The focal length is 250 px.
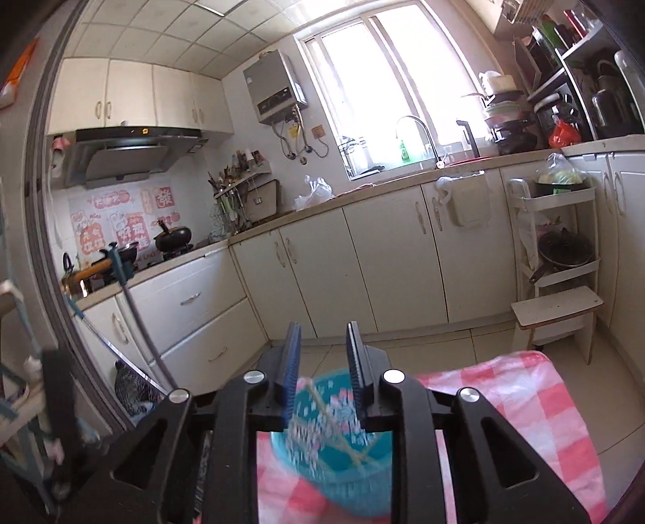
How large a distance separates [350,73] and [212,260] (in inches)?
62.53

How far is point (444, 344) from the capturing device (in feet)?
3.50

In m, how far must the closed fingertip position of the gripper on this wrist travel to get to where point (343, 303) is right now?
1.16

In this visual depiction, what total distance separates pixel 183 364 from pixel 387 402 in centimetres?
122.9

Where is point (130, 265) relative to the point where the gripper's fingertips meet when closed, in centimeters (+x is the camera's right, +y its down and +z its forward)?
(-43.3, -4.7, 30.1)

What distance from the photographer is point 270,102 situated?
141.2 centimetres

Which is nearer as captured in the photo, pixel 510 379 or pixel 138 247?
pixel 510 379

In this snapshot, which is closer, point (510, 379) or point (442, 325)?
point (510, 379)

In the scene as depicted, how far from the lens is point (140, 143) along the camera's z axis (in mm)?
1003

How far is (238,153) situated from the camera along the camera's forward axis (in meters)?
1.73

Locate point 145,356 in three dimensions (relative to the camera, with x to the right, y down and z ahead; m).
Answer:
(-0.777, 0.378, 0.826)

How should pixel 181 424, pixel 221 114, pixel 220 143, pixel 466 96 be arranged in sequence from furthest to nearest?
pixel 220 143 > pixel 221 114 > pixel 466 96 > pixel 181 424

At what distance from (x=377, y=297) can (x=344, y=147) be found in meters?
1.03

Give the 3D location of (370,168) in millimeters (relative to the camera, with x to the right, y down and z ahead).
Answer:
(310, -680, 1550)

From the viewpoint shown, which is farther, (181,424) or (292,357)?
(292,357)

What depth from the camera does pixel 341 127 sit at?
5.002 feet

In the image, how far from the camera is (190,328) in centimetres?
109.1

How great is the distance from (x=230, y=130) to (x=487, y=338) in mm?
2268

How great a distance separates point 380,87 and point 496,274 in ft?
4.58

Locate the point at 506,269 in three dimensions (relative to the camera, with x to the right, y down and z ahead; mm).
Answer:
(813, -5, 889)

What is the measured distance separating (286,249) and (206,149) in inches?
53.88

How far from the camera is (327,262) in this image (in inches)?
48.53

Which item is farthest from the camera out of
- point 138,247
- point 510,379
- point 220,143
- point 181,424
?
point 220,143

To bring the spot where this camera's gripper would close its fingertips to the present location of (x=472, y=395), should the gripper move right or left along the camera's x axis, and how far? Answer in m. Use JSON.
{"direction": "right", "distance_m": 0.046}

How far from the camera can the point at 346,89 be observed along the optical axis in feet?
4.65

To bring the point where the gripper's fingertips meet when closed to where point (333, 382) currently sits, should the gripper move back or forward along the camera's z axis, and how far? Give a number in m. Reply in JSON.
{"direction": "forward", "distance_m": 0.117}

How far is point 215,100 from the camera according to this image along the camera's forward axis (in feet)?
5.13
